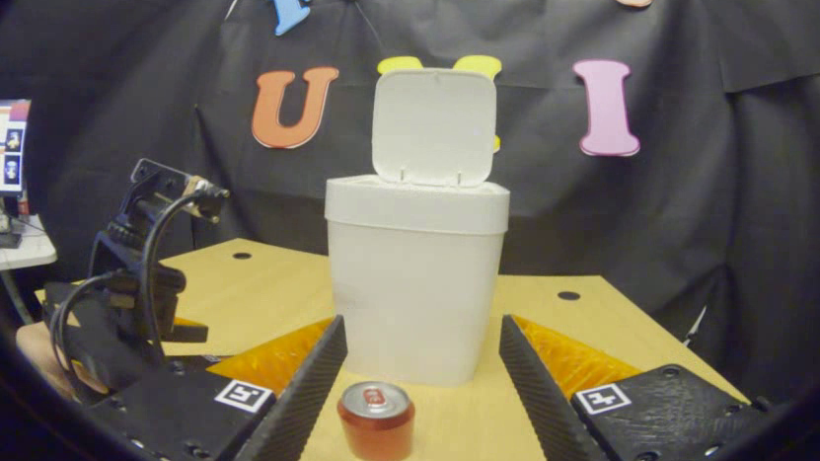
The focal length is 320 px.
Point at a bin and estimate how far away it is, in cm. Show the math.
Location: (416, 293)
Opposite edges: (326, 220), (506, 231)
Apparent span = √((506 − 326)² + (231 − 220)²) = 180 px
Actual span ≈ 18.6 cm
Depth = focal length × actual span ÷ apparent span = 320 × 18.6 ÷ 180 = 33.1 cm
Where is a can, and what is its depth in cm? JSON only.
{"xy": [375, 420], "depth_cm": 17.6}
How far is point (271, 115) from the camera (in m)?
0.92
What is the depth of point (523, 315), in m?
0.57
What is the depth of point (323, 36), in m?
0.91
